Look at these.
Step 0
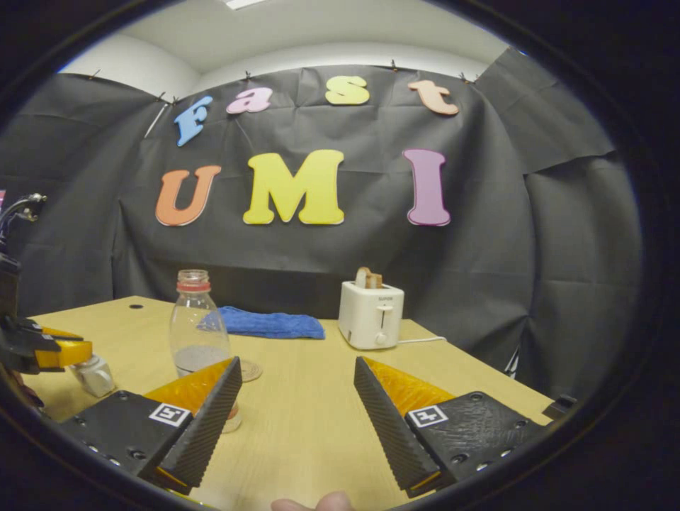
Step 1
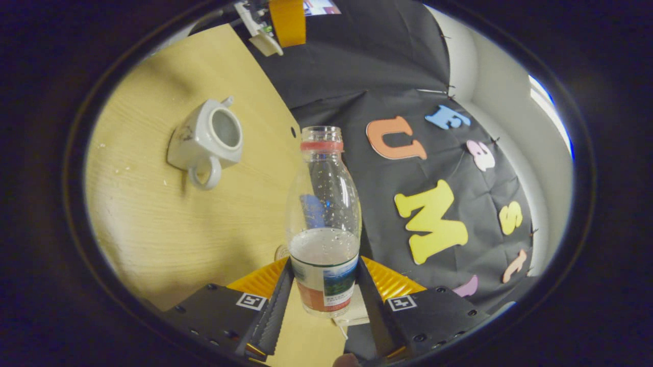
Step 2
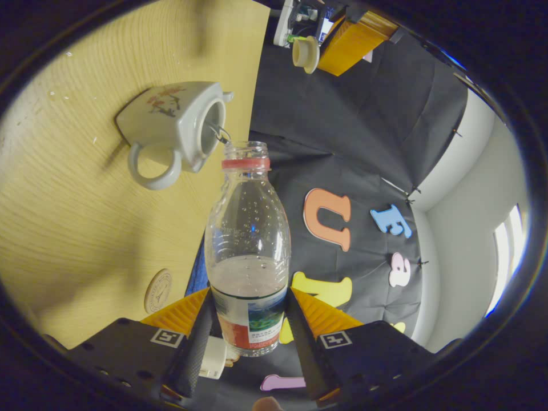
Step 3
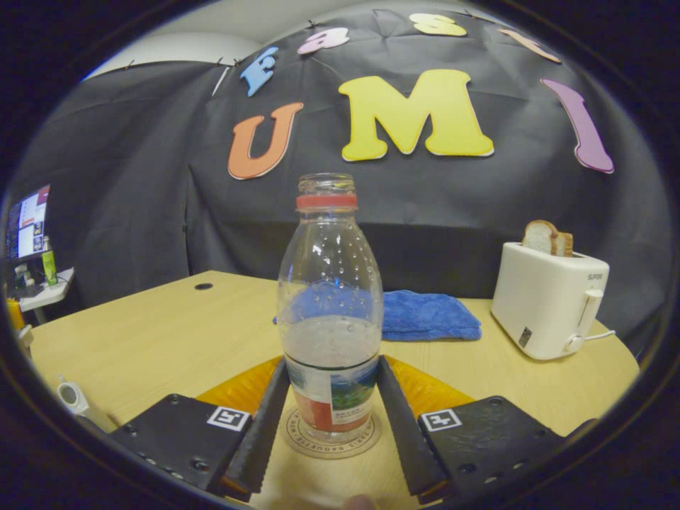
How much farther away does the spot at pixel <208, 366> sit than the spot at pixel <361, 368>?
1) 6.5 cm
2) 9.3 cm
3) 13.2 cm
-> 3)
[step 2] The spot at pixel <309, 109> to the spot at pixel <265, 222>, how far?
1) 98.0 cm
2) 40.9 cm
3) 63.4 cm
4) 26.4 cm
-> 1)
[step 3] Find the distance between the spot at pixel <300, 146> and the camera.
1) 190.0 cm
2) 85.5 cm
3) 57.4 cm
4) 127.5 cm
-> 3)
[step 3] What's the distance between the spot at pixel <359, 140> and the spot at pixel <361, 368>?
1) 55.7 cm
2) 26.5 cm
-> 1)
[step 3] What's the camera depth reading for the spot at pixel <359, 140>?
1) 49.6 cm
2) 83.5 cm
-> 1)
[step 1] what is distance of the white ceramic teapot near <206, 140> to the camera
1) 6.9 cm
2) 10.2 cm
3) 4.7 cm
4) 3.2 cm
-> 1)
